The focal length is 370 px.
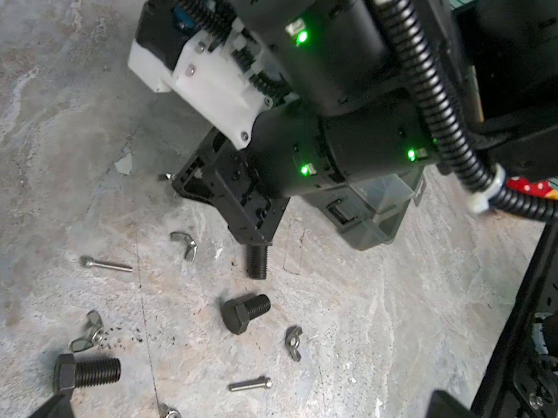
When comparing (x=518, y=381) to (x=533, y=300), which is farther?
(x=533, y=300)

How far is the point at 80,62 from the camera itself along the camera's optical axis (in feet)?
1.088

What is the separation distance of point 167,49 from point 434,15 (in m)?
0.136

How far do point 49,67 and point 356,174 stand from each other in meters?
0.296

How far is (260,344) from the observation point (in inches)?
12.71

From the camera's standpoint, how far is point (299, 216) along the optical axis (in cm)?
39.3

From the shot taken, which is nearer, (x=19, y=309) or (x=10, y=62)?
(x=19, y=309)

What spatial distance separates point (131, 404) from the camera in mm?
260

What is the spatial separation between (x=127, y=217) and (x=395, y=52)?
24.8 centimetres

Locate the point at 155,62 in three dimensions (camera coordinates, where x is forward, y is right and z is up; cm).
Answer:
(20.2, -7.1, 7.8)

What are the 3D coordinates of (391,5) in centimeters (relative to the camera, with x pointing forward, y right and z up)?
(12.1, 3.6, 6.3)

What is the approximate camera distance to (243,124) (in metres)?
0.217

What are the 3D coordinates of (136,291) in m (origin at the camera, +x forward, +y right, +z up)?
(0.288, -0.114, -0.061)

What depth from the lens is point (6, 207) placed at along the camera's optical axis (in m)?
0.262

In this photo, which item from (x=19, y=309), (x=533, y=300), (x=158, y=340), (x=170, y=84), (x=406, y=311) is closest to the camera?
(x=170, y=84)

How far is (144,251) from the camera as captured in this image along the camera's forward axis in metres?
0.301

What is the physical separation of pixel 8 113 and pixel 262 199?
228 millimetres

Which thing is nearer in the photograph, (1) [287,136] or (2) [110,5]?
(1) [287,136]

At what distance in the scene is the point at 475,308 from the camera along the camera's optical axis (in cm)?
47.4

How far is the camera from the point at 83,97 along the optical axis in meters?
0.321

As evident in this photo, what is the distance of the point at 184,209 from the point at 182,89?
146mm

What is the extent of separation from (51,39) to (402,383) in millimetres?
462

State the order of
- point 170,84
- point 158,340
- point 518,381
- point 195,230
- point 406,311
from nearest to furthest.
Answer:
point 170,84, point 158,340, point 195,230, point 406,311, point 518,381
